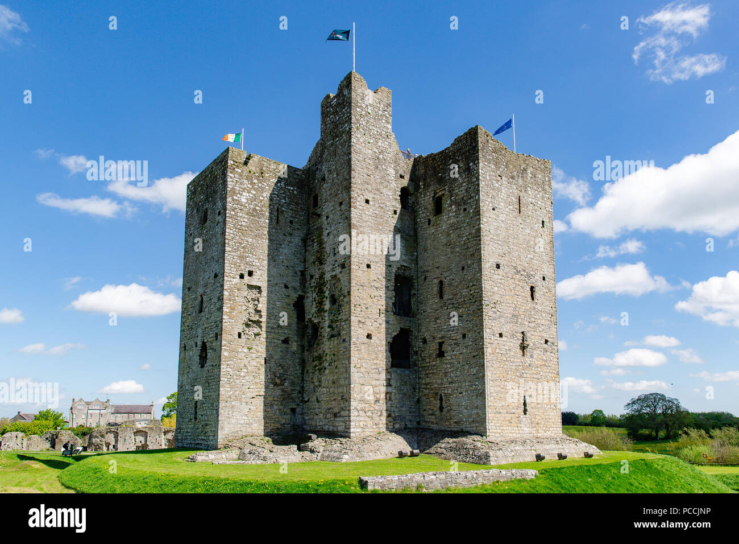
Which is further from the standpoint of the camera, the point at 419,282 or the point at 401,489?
the point at 419,282

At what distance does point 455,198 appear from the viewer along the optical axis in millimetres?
23562

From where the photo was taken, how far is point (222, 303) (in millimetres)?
23344

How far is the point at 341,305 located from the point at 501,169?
346 inches

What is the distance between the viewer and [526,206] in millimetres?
24203

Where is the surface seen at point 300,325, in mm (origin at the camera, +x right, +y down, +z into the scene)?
(-3088, 2376, 25109)

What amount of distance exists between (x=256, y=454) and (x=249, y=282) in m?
7.54

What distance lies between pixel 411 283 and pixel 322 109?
9327 mm

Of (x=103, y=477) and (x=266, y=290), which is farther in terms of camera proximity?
(x=266, y=290)

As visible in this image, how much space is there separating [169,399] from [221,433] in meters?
36.8

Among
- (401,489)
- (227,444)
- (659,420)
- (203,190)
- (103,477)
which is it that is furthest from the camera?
(659,420)

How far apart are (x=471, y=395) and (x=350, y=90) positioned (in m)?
13.8

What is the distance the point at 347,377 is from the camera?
21688 mm

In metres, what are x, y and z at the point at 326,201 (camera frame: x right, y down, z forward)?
(-1.91, -3.13, 25.00)

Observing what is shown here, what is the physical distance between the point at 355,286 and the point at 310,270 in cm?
345

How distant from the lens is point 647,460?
1933 cm

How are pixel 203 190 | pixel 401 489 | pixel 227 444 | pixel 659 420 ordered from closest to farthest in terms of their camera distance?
1. pixel 401 489
2. pixel 227 444
3. pixel 203 190
4. pixel 659 420

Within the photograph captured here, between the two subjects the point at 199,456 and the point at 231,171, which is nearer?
the point at 199,456

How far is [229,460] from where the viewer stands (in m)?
19.9

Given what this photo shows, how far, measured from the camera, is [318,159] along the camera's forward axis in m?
26.4

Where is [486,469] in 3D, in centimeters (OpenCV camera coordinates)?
(362, 612, 1741)

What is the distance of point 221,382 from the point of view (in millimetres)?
22453

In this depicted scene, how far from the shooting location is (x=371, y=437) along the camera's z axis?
69.0 feet
